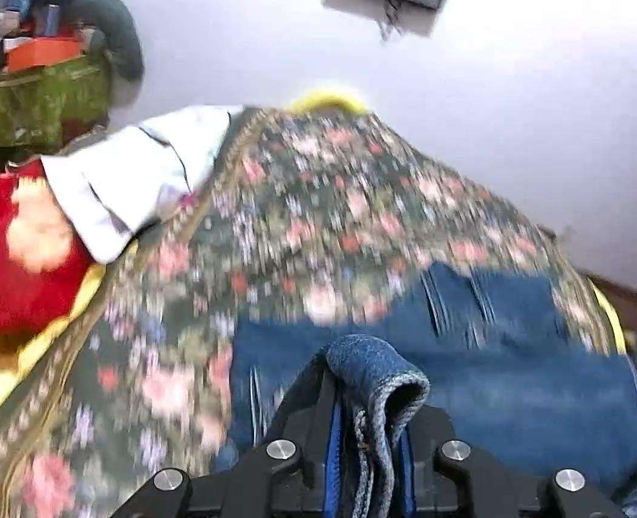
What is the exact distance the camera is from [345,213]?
0.608 metres

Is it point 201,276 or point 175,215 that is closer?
point 201,276

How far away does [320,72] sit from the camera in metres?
1.323

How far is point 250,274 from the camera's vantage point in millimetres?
437

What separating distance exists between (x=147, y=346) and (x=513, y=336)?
397 mm

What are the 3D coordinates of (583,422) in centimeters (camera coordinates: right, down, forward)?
(28.0, 17.4, 29.6)

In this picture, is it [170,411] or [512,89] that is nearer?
[170,411]

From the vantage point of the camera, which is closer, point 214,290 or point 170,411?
point 170,411

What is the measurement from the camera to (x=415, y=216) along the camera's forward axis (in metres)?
0.663

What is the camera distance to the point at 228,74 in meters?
1.346

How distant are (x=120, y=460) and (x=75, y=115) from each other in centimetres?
140.6

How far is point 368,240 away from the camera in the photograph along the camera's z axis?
0.585 metres

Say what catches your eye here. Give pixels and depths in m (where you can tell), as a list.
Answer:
- white garment [139, 178]: 0.522 m
- red plush toy [12, 263]
- floral bedspread [308, 209]: 0.578 m
- green bin [48, 100]

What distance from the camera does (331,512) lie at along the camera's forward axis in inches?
2.42

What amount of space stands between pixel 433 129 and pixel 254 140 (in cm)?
99.9

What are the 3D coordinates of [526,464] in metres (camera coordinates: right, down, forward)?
(0.181, 0.183, 0.256)

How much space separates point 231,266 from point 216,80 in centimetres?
123.9

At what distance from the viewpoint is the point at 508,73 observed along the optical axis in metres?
1.209
